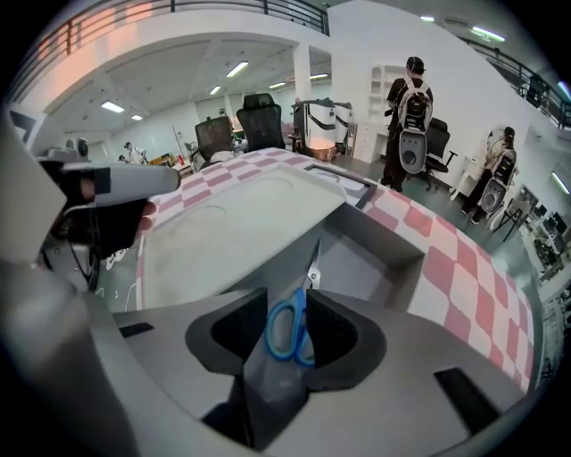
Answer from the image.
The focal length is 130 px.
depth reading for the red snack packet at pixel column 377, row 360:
No red snack packet in this image.
can see the shallow grey box:
1.
